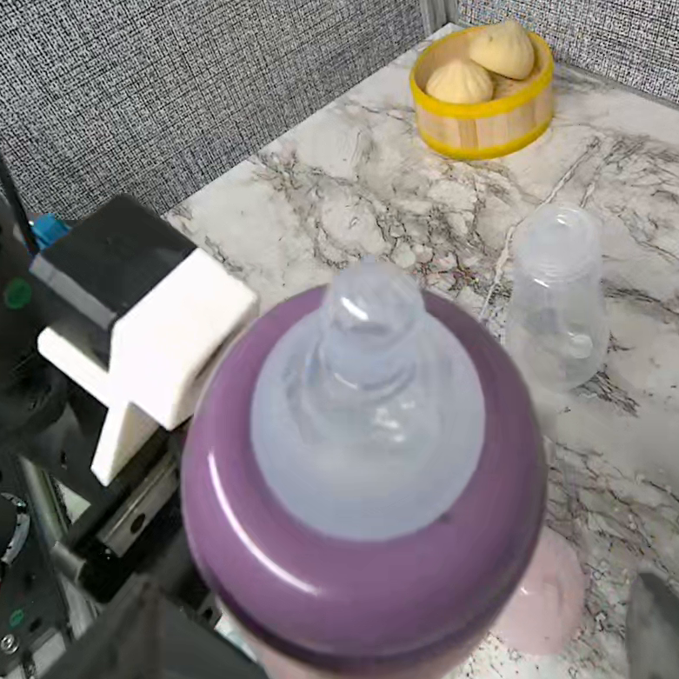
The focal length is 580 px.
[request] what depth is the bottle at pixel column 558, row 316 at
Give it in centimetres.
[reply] That's 39.9 cm.
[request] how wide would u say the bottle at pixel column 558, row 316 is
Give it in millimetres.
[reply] It's about 61 mm across.
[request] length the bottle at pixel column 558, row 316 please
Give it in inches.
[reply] It comes to about 5.6 in.
